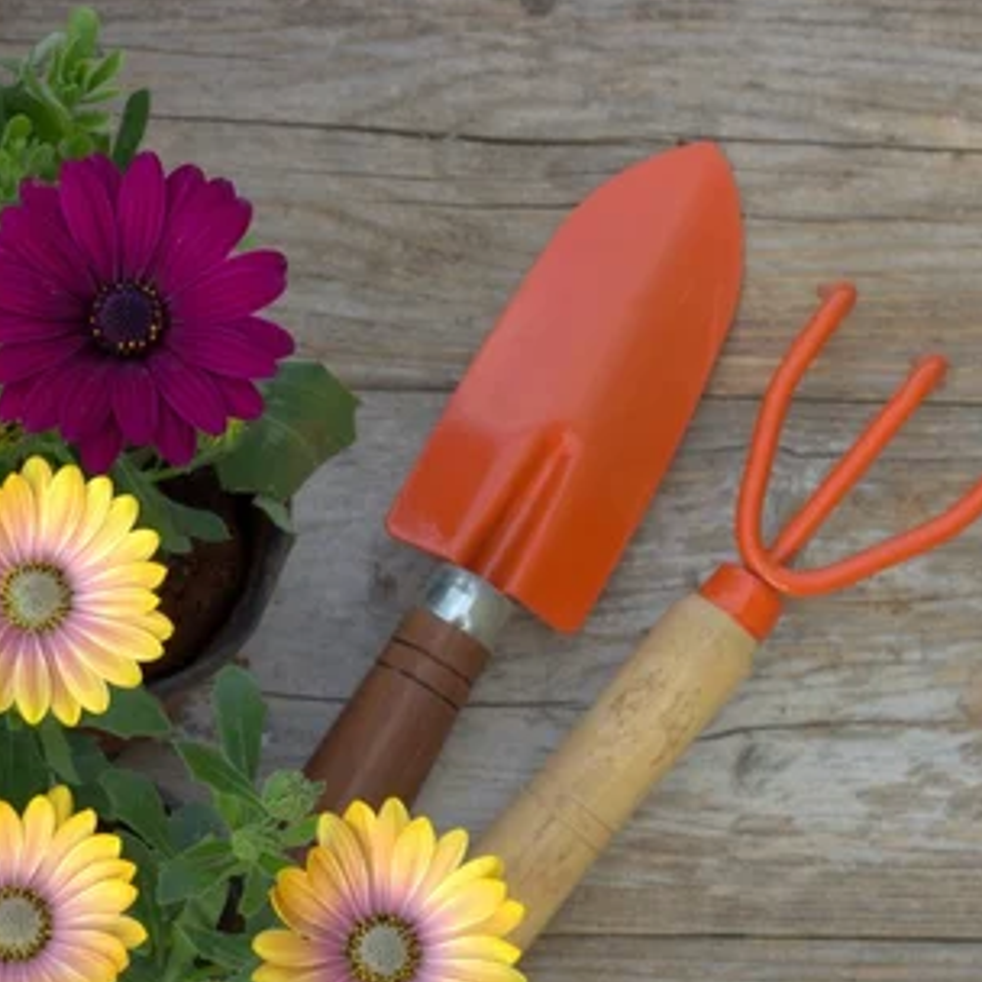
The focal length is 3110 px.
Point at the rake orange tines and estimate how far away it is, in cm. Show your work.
Pixel: (838, 482)
Edges: (728, 612), (944, 360)
Size in the image = √((944 − 728)² + (612 − 360)²) = 332 px
True size ≈ 9.0 cm
Depth = focal length × true size ÷ size in the image = 3110 × 9.0 ÷ 332 = 84.3 cm
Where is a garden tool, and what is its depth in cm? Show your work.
Pixel: (547, 447)
Edges: (347, 802), (715, 150)
Size in the image = √((715 − 347)² + (802 − 150)²) = 749 px
True size ≈ 20.6 cm
Depth = focal length × true size ÷ size in the image = 3110 × 20.6 ÷ 749 = 85.5 cm
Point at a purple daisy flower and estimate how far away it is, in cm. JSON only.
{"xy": [127, 308], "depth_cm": 66.1}
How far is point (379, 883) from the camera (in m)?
0.65
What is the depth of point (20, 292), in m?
0.66
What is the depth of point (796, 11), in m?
0.91
